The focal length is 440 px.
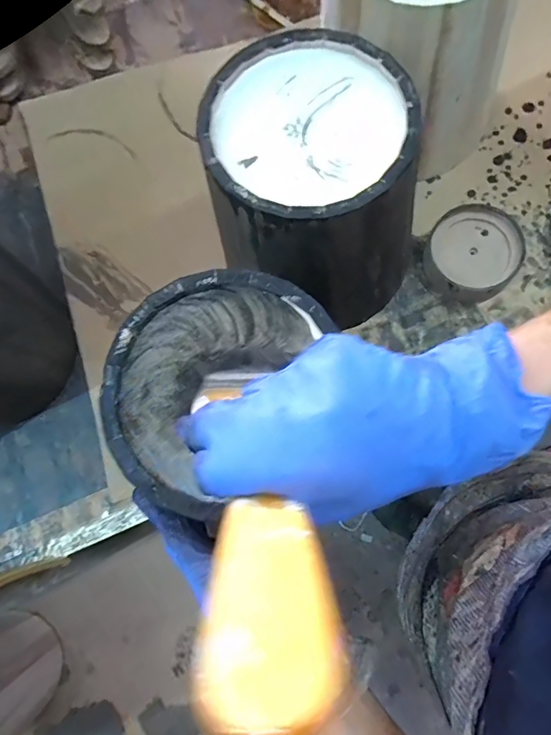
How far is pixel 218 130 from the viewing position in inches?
14.73

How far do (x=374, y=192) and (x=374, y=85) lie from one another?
101mm

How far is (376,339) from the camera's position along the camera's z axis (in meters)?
0.516

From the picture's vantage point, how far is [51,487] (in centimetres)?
51.7

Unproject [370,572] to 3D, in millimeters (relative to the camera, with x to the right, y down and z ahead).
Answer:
(256, 537, 1114)

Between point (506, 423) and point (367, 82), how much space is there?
327 mm

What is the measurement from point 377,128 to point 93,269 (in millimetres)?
383

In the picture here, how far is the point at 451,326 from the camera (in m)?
0.500

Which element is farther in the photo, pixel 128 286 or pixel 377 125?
pixel 128 286

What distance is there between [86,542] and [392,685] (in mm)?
939

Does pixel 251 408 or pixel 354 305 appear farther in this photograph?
pixel 354 305

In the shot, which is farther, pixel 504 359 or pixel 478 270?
pixel 478 270

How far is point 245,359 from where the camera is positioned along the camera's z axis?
1.024 feet

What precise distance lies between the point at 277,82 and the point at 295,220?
135 mm

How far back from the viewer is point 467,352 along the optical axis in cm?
18.4

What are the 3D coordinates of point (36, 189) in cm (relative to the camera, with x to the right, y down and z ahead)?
(-29.6, -22.3, 59.8)

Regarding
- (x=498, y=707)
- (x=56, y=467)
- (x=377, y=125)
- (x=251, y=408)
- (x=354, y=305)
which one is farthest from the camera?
(x=56, y=467)

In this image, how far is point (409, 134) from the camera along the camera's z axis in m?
0.347

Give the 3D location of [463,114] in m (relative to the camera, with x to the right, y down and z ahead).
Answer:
(0.216, -0.284, 0.484)

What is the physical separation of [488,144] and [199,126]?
39.2 centimetres

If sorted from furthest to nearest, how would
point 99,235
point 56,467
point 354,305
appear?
point 99,235 → point 56,467 → point 354,305

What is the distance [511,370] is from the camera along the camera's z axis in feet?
0.594

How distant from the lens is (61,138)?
61.6 centimetres
